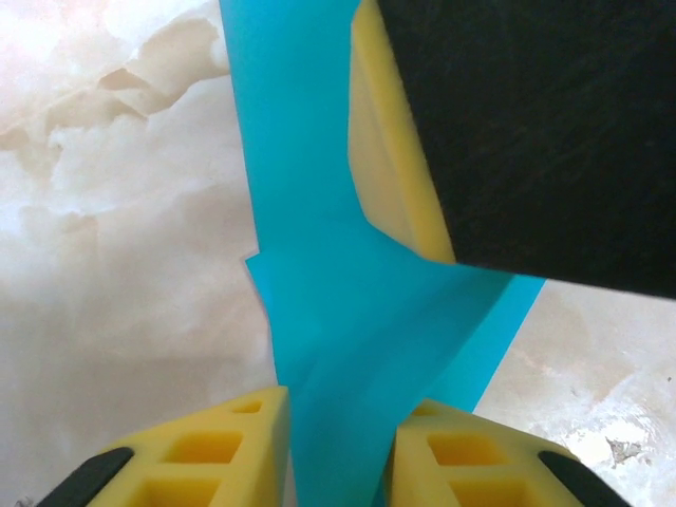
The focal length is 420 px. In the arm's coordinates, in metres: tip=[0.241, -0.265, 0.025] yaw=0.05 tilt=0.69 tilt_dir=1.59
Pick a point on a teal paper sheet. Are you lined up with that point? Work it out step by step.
Teal paper sheet: pixel (381, 327)
Going straight down, the gripper lands at: (334, 406)
Error right in the image ≈ 0.012 m
Error up in the image ≈ 0.019 m
Image right, in the arm's axes = (cos(yaw), sin(yaw)) = (cos(0.05), sin(0.05)) = (0.999, 0.050)
Image up, in the arm's axes = (-sin(yaw), cos(yaw)) = (-0.050, 0.999)
Move = error right * image right + error up * image up = 0.012 * (0.999, 0.050) + 0.019 * (-0.050, 0.999) = (0.011, 0.020) m
New position = tip + move = (0.241, -0.265) + (0.011, 0.020) = (0.252, -0.245) m
Length of the move = sqrt(0.011^2 + 0.020^2) = 0.023 m
Lined up (within 0.02 m)? 0.023 >= 0.02, so no
